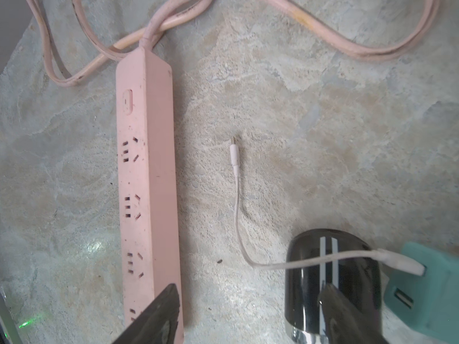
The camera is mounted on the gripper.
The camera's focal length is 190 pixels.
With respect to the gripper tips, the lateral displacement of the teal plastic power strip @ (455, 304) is 10.7 centimeters to the right.
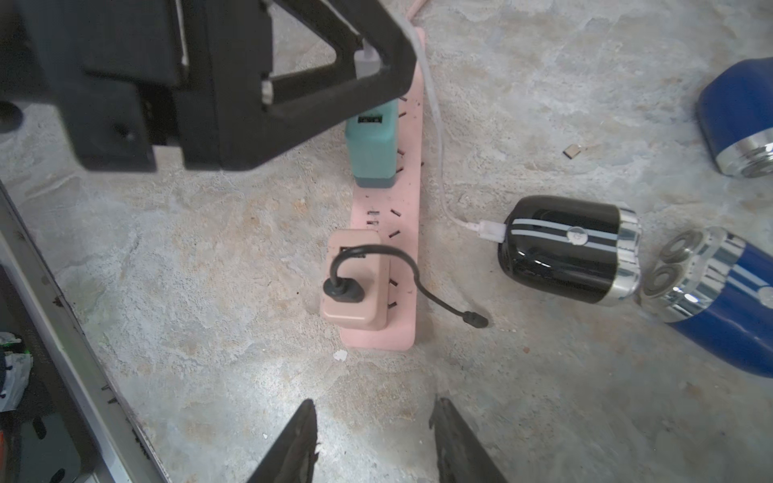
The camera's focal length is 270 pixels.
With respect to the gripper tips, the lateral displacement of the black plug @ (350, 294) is 1.1 centimeters to the left.
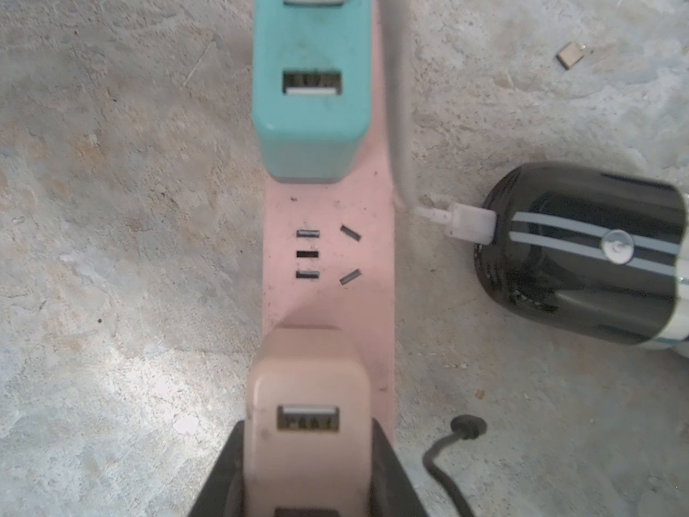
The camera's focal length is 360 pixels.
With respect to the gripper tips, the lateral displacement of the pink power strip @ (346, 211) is 1.2 centimeters to the right.
